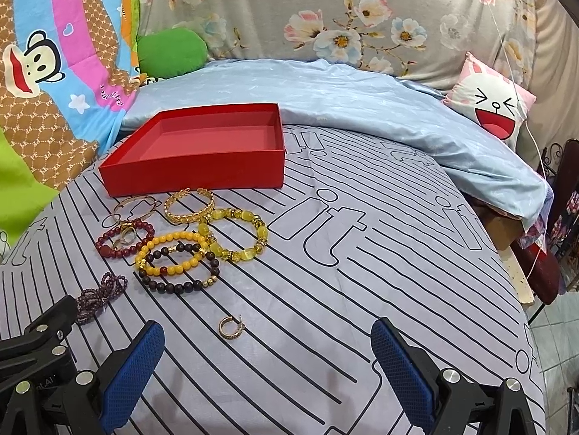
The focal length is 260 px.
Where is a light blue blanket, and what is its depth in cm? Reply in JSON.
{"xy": [318, 93], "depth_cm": 55.9}
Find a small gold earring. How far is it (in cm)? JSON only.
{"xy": [235, 335], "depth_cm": 17.9}
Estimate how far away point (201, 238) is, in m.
0.242
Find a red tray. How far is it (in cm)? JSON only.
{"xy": [228, 134], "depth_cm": 43.3}
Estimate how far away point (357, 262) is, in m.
0.226
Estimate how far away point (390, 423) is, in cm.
12.9
